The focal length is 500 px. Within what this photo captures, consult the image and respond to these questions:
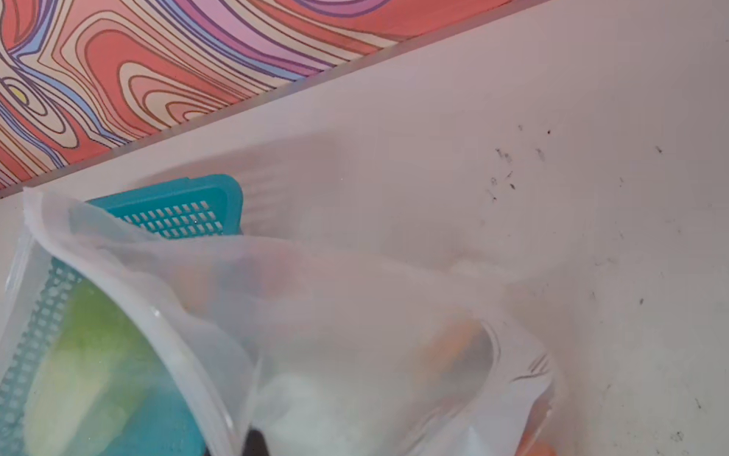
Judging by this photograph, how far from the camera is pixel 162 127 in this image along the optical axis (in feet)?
2.21

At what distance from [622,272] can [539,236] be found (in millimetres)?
54

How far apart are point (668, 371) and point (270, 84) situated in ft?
1.55

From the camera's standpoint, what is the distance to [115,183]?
646 millimetres

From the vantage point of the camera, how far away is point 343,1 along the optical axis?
0.55 m

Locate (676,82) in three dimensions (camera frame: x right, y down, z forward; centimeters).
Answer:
(22.9, -10.9, 44.9)

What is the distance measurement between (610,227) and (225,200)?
0.947 feet

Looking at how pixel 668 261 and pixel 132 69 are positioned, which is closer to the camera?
pixel 668 261

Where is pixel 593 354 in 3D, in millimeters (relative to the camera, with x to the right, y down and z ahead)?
(139, 74, 379)

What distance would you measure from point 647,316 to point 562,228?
0.242 ft

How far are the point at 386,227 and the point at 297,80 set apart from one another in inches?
10.10

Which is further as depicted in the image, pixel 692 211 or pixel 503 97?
pixel 503 97

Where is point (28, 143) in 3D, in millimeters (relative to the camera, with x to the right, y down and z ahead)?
(-536, -124, 678)

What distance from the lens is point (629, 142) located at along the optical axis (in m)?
0.44

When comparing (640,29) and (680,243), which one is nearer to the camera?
(680,243)

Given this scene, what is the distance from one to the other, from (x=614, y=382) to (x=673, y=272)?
0.263 ft

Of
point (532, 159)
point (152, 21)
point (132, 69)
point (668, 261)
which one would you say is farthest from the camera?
point (132, 69)

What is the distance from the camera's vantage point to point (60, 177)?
71.5 centimetres

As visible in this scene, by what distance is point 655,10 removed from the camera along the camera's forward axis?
0.48m

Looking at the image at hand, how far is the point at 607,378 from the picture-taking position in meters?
0.37

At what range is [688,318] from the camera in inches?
14.74

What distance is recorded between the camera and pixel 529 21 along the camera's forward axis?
524 millimetres

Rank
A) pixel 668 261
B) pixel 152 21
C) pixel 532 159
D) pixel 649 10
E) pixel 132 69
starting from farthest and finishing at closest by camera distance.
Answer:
1. pixel 132 69
2. pixel 152 21
3. pixel 649 10
4. pixel 532 159
5. pixel 668 261
